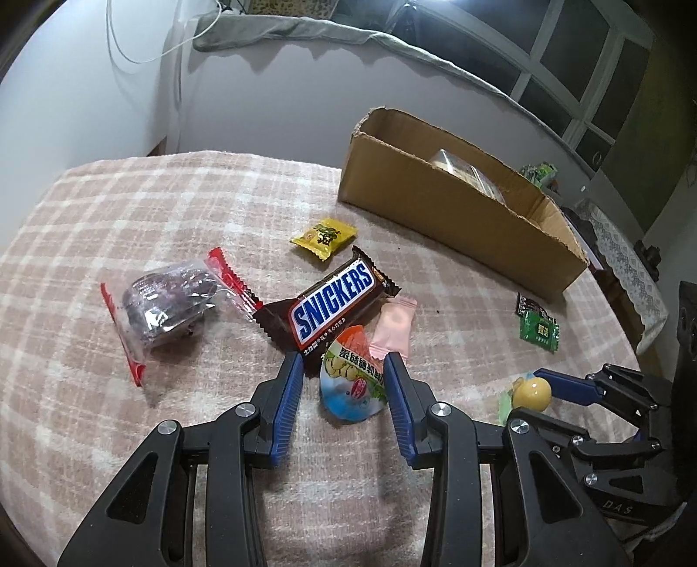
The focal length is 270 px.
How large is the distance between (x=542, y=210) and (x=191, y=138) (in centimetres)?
76.4

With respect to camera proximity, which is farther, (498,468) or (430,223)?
(430,223)

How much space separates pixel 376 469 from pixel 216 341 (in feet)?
0.321

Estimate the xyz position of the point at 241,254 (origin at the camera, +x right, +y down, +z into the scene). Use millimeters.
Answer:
(-64, -23, 159)

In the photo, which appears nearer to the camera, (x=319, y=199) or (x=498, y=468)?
(x=498, y=468)

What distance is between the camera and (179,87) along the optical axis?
1.338 feet

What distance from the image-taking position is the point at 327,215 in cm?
20.5

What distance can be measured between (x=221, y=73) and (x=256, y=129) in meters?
0.182

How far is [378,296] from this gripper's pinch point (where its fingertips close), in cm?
4.1

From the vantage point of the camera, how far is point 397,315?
156 millimetres

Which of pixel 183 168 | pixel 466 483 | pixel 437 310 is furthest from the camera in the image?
pixel 183 168

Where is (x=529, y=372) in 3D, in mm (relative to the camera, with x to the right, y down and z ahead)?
(140, 62, 161)

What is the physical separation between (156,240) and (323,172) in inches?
6.71

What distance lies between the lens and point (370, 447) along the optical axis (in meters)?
0.107

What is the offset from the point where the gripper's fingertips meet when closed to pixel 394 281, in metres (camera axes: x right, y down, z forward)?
(0.035, -0.040, 0.049)

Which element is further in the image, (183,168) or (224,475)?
(183,168)

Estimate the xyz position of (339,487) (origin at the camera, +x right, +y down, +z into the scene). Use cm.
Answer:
(-0.2, 8.4, 9.2)

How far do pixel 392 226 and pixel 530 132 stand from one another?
2.728 ft

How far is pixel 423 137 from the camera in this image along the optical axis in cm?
29.4

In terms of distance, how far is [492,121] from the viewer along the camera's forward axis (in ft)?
1.928

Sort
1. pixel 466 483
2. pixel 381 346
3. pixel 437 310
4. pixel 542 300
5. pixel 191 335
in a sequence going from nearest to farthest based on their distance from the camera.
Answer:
pixel 466 483, pixel 191 335, pixel 381 346, pixel 437 310, pixel 542 300

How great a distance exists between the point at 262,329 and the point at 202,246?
72 millimetres

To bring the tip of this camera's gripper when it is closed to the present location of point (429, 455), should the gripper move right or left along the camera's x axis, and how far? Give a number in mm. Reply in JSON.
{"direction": "right", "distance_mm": 25}

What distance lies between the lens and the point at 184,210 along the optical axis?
169mm

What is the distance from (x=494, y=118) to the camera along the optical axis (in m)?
0.579

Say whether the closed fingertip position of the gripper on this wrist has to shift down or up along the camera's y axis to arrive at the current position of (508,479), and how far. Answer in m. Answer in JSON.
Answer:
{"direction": "down", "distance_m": 0.018}

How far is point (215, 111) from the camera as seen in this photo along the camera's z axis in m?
0.492
